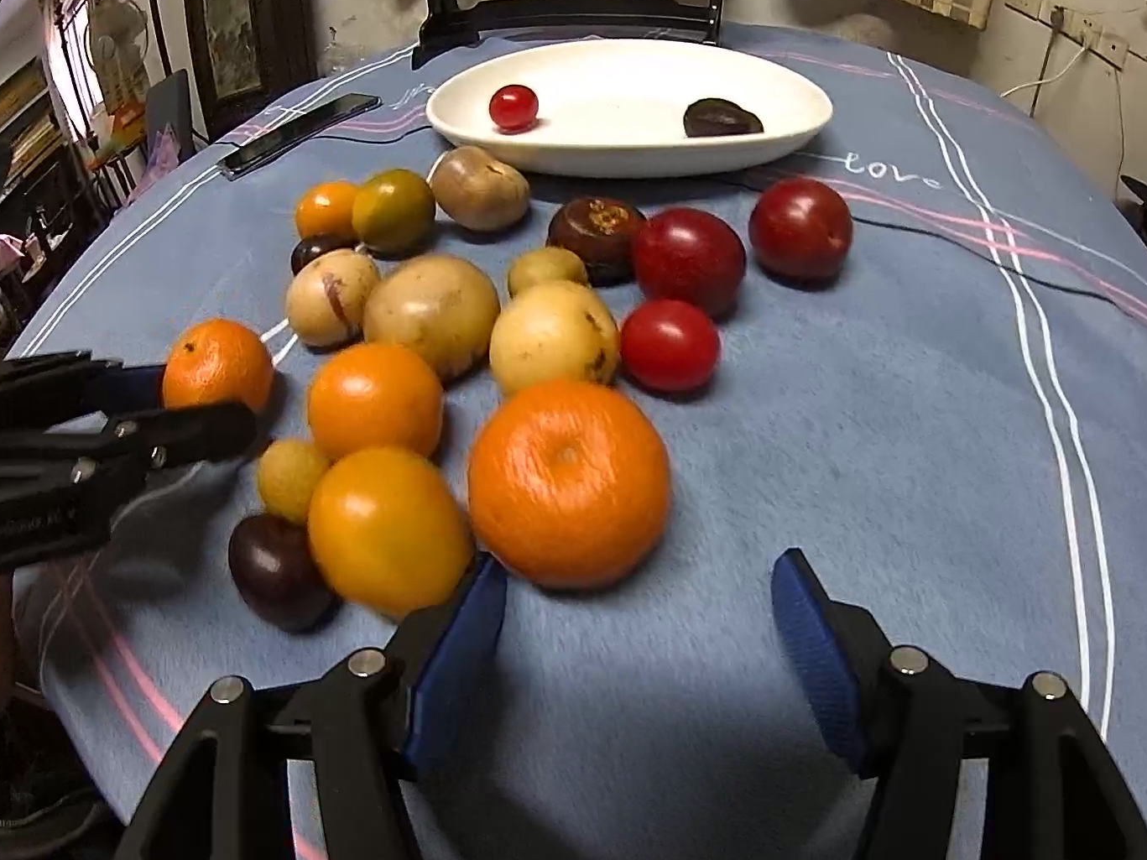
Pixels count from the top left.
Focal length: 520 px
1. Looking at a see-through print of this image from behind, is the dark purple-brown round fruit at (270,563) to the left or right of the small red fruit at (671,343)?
right
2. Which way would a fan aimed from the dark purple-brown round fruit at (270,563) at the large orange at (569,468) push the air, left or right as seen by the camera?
right
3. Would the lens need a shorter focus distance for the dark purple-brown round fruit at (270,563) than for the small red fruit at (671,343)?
yes
